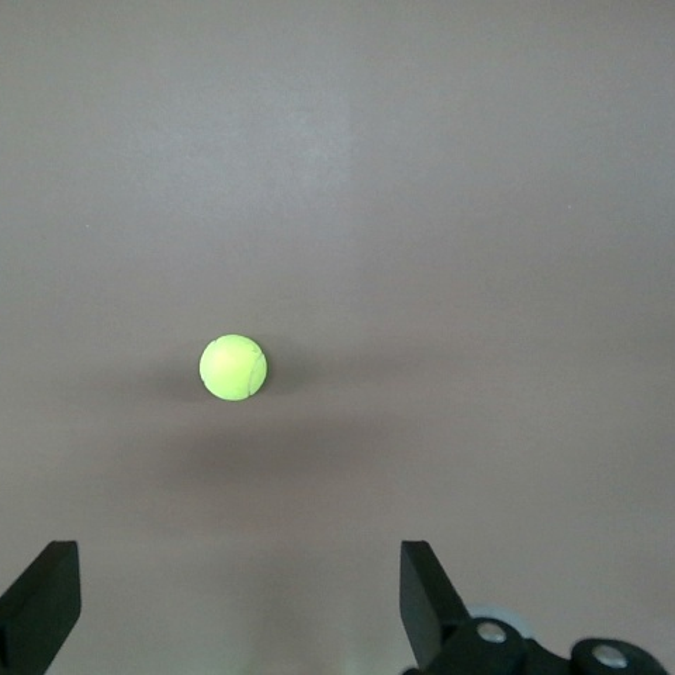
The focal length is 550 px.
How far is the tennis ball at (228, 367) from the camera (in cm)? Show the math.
Actual size ≈ 6.5 cm
Edge pixels: (200, 367), (266, 367)
Apparent size = 266 - 200 = 66 px
Depth = focal length · actual size / apparent size = 550 · 6.5 / 66 = 54.2 cm
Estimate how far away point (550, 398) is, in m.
0.587
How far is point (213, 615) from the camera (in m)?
0.628
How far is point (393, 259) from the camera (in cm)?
56.0
